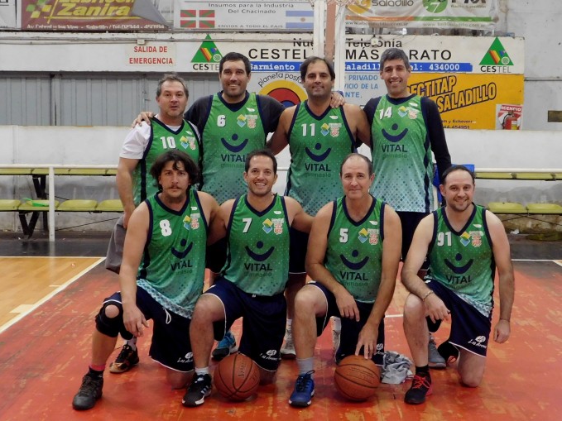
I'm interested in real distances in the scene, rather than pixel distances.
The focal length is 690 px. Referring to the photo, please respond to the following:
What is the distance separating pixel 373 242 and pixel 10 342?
2389mm

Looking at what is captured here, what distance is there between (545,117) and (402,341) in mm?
8348

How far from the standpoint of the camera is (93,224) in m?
10.2

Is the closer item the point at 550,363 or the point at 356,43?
the point at 550,363

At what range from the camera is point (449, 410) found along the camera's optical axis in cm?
322

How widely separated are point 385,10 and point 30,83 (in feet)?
18.9

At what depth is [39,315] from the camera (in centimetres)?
500

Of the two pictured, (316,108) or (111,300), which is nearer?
(111,300)

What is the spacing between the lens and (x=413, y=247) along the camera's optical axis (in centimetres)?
359

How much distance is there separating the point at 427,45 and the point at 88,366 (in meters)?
8.39

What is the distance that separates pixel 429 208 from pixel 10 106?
9089 mm

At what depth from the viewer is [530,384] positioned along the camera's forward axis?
3585 mm

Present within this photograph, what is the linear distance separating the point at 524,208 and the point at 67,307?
6102 mm

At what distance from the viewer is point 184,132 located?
12.9 ft

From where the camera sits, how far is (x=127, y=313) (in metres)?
3.23

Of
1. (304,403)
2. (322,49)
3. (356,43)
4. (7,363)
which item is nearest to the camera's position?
(304,403)

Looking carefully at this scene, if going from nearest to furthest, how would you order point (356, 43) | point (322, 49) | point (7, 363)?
point (7, 363), point (322, 49), point (356, 43)

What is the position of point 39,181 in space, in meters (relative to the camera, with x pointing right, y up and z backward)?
(-3.52, 0.42, -10.09)

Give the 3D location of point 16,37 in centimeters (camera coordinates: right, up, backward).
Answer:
(-412, 270, -1080)

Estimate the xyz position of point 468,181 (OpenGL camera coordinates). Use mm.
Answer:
(960, 148, -3538)

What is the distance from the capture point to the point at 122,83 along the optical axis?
438 inches

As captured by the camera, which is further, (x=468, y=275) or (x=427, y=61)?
(x=427, y=61)

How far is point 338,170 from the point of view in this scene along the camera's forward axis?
3955 mm
